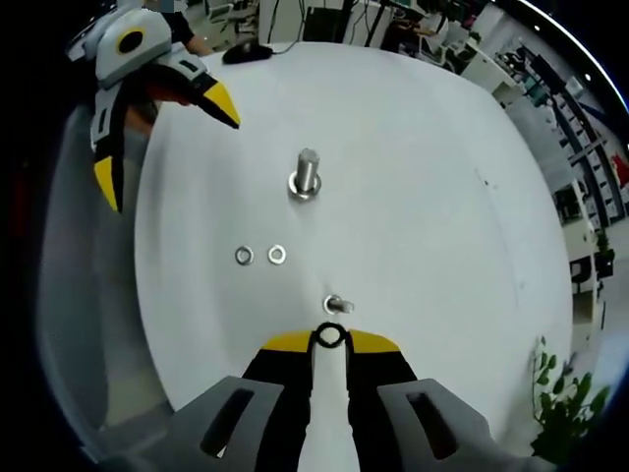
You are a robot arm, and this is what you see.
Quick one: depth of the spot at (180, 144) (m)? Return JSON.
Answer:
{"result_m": 0.227}
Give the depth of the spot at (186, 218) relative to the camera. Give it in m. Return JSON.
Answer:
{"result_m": 0.204}
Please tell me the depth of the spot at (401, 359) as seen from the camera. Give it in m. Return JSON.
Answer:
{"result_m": 0.071}
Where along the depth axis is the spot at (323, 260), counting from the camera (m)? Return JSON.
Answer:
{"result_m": 0.217}
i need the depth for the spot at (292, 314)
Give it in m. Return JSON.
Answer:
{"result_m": 0.198}
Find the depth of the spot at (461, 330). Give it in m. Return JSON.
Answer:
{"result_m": 0.221}
